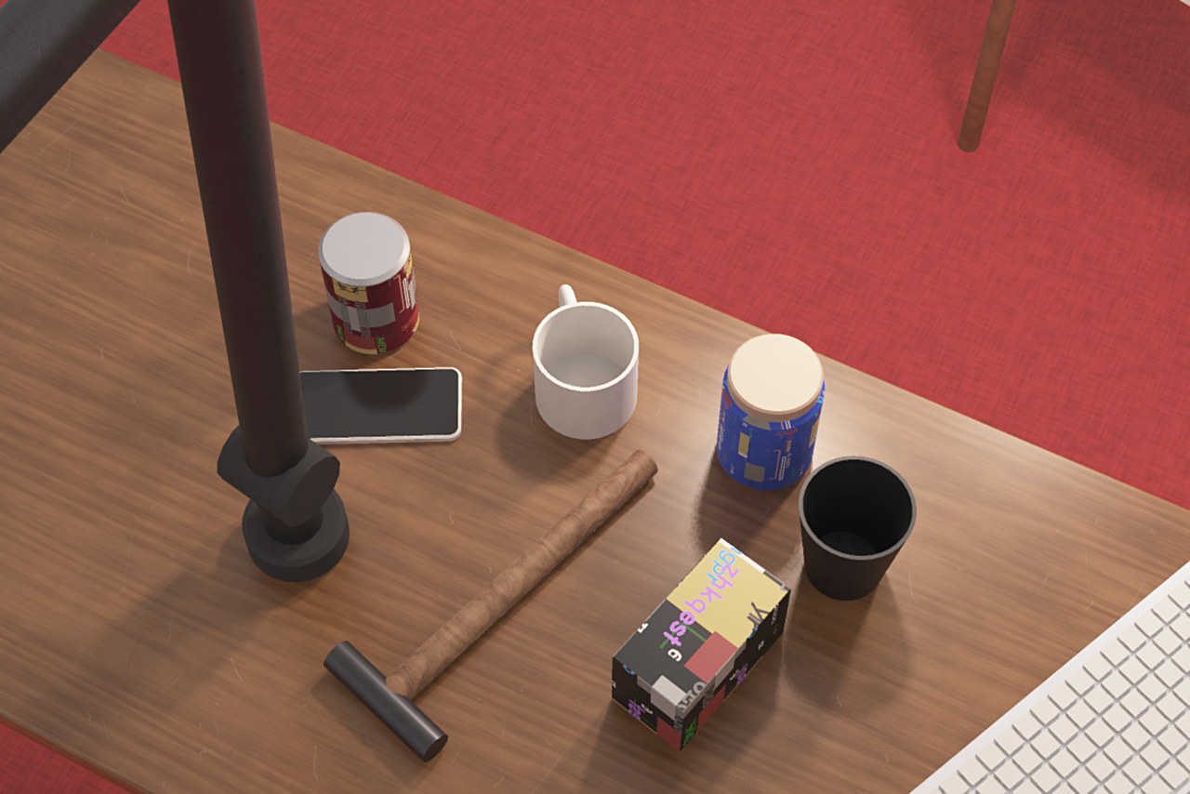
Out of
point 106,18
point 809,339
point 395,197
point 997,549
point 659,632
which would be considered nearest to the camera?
point 106,18

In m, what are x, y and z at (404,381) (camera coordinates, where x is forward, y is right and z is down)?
(1.625, -0.159, -0.013)

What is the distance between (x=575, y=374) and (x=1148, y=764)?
55.1cm

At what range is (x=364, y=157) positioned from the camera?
8.368 ft

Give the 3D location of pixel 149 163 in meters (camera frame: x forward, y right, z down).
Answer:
(1.756, -0.403, -0.211)

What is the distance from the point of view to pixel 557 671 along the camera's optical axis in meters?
1.497

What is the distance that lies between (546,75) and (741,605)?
133.3cm

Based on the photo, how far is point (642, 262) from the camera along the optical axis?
2462 millimetres

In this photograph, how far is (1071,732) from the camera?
1.453 metres

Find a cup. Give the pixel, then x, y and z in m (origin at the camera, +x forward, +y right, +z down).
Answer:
[853,524], at (1.546, 0.206, 0.102)

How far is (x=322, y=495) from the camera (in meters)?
1.466

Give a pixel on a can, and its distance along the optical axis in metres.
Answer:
(369, 282), 1.557 metres

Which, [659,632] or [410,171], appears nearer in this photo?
[659,632]

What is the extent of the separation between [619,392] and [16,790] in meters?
0.943

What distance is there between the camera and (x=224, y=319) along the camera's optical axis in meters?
1.288

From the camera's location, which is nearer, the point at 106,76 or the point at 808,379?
the point at 808,379

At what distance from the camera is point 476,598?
1.505m

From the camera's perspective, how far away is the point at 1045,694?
1472 millimetres

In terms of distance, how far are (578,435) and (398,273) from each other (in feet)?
0.651
